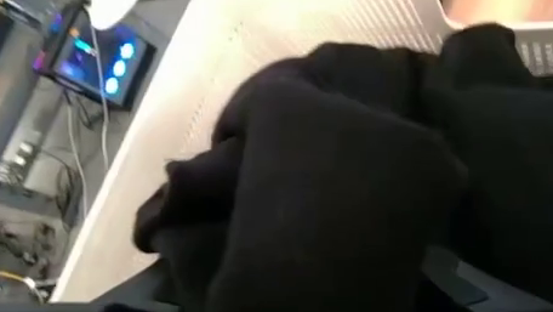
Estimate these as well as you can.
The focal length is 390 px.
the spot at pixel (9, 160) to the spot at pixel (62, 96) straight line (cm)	56
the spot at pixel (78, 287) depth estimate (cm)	16
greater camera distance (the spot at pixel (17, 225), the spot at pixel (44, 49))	spot at pixel (17, 225)
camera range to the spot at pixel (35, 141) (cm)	258
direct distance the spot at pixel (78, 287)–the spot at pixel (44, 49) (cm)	255
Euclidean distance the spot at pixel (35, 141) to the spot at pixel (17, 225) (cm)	64
